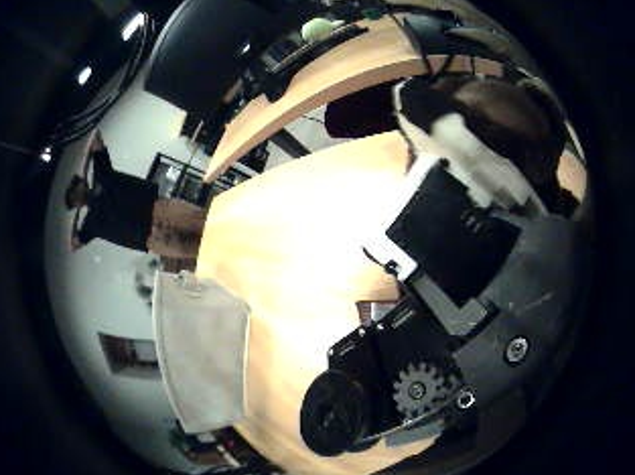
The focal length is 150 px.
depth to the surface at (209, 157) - 2193 mm.
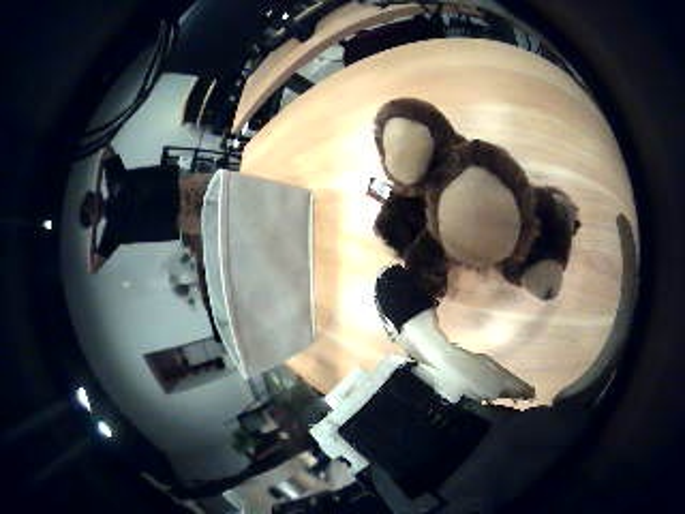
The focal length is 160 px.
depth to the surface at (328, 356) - 301 mm.
